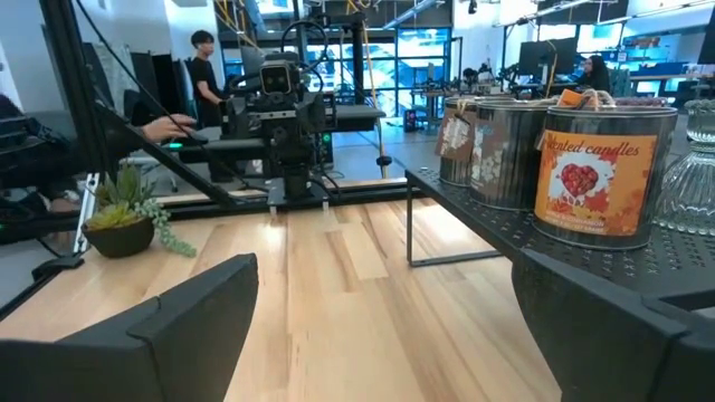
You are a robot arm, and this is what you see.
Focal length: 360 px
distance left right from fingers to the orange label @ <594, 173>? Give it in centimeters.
right by 14.5 cm
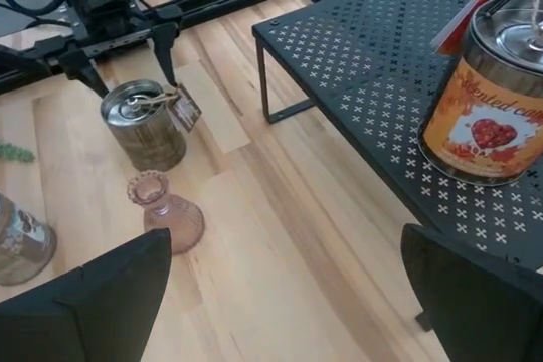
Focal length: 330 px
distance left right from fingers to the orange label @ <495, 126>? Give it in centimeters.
right by 12.4 cm
